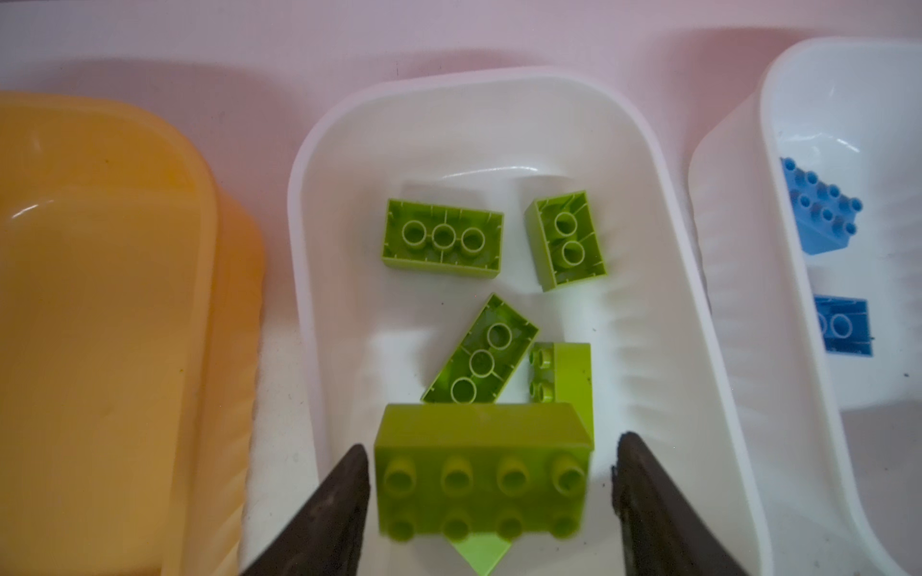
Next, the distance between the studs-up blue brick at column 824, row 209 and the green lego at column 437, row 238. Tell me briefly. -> 9.4 inches
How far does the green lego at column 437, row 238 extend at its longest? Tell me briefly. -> Roughly 2.5 inches.
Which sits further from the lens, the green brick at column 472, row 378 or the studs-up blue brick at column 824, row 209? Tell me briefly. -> It's the studs-up blue brick.
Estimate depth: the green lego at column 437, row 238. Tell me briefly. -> Close to 7.1 inches.
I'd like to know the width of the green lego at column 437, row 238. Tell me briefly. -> 1.3 inches, roughly.
